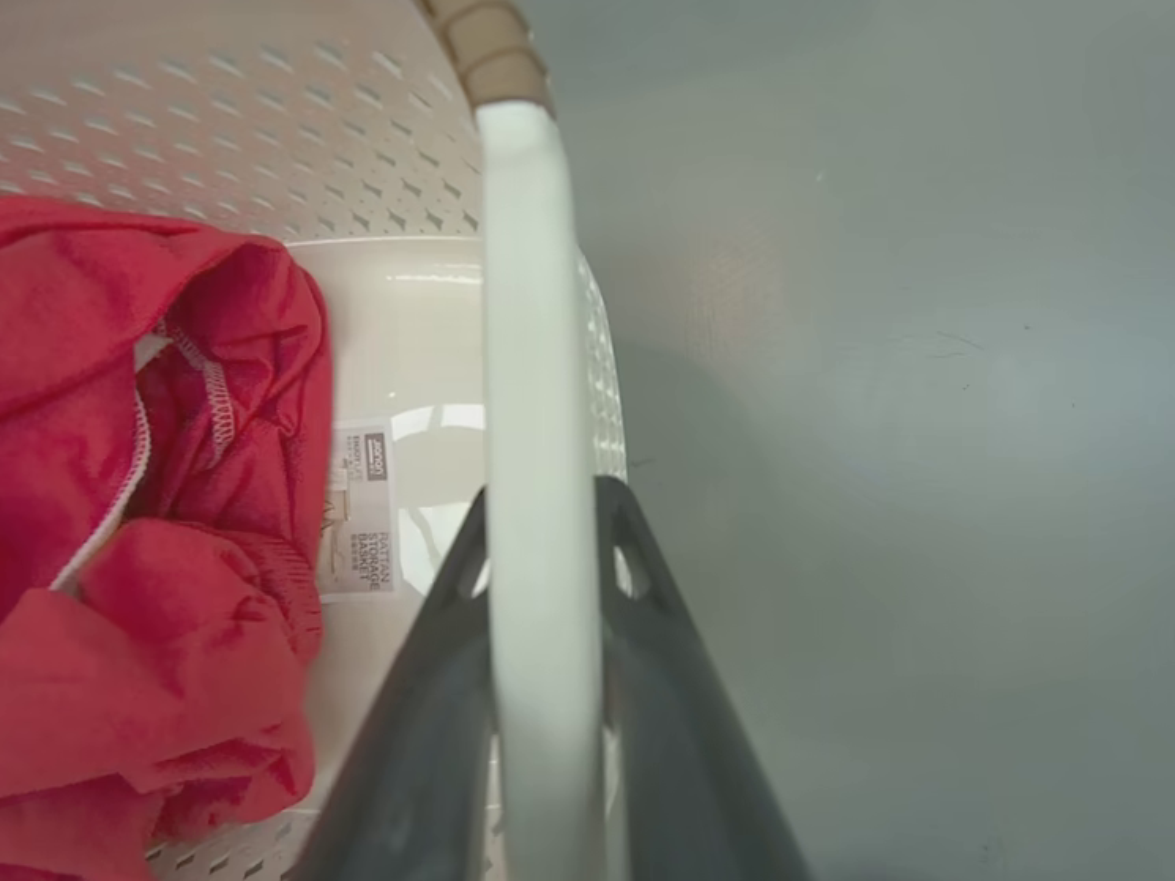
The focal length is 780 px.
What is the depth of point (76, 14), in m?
0.143
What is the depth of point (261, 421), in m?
0.218
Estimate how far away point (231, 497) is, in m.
0.213
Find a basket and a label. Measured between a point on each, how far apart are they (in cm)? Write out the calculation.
Basket: pixel (201, 38), depth: about 14.9 cm
Label: pixel (355, 531), depth: about 22.2 cm
Difference in the image plane: about 10.1 cm
Depth difference = 22.2 - 14.9 = 7.3 cm
Distance = sqrt(difference in the image plane^2 + depth difference^2) = sqrt(10.1^2 + 7.3^2) = 12.5 cm
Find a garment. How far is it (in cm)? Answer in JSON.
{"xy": [5, 511], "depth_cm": 18.8}
